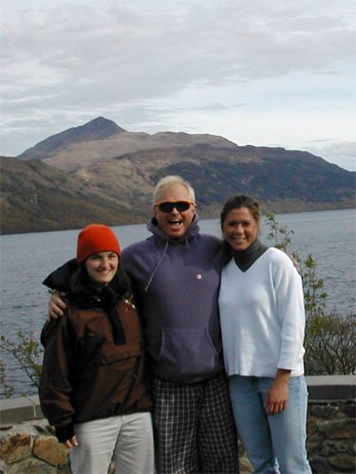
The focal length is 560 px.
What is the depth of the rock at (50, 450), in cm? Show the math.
Opposite edges: (34, 441), (67, 458)
Real span ≈ 25.3 cm
Span in the image = √((67 − 34)² + (458 − 441)²) = 37 px
Depth = focal length × real span / span in the image = 560 × 25.3 / 37 = 382.9 cm
